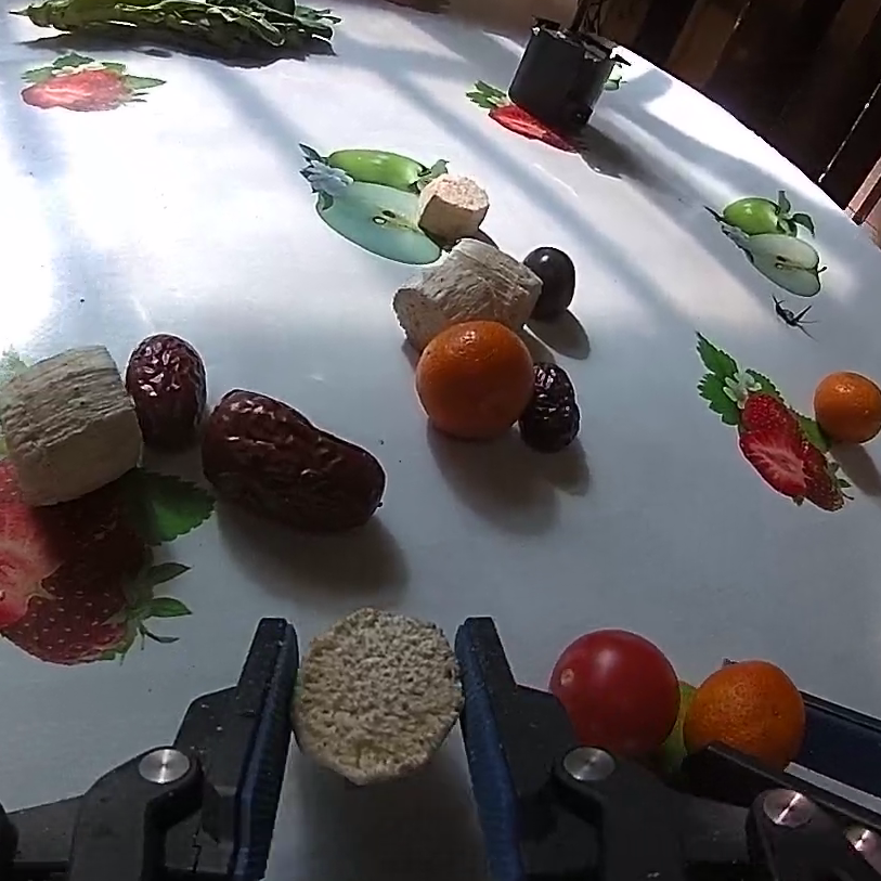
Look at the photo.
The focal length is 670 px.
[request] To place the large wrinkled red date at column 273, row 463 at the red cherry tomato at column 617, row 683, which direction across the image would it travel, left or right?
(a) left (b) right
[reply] (b)
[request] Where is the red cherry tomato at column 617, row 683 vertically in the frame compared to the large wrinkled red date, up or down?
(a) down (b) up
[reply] (a)
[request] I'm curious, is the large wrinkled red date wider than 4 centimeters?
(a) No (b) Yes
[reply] (a)
